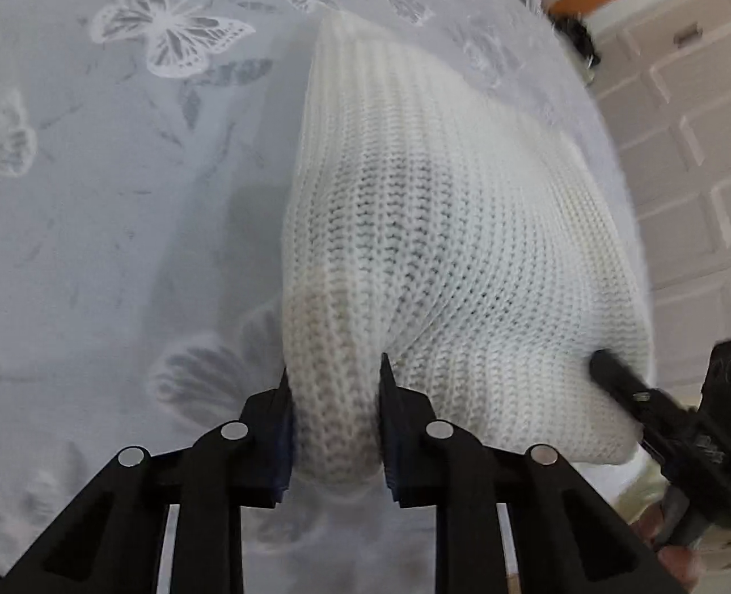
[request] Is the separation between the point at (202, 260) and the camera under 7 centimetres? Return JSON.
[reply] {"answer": false}
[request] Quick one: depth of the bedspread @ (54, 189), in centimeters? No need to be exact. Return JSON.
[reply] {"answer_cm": 11}
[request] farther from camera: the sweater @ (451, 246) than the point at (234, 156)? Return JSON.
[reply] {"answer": false}
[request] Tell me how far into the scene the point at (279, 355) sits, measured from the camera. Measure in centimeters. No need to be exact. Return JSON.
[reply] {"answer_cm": 16}
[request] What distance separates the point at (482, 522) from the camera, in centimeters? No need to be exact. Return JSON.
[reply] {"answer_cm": 6}
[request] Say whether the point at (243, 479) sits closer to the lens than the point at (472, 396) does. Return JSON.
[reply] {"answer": true}
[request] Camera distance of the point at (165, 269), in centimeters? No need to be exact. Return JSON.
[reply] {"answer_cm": 14}
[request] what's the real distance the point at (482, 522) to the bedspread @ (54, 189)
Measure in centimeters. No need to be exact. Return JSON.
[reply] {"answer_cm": 19}
